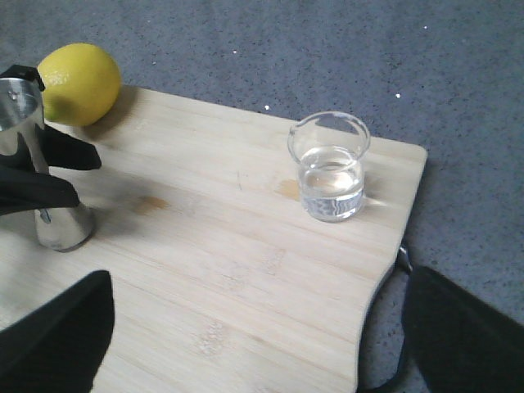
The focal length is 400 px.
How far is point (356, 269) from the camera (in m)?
0.247
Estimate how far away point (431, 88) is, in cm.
36.0
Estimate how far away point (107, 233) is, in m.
0.295
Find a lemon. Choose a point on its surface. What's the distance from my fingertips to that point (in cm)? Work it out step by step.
Where the fingertips would meet: pixel (267, 296), depth ≈ 11.7 cm
Lemon: pixel (80, 74), depth ≈ 33.0 cm
Ahead = object depth - fingertip depth = 33.0 - 11.7 = 21.3 cm
Right of the fingertips ≈ -15.1 cm
Down from the fingertips ≈ -12.5 cm
Total distance = √(ahead² + right² + down²) = √(21.3² + (-15.1)² + (-12.5)²) = 28.9 cm
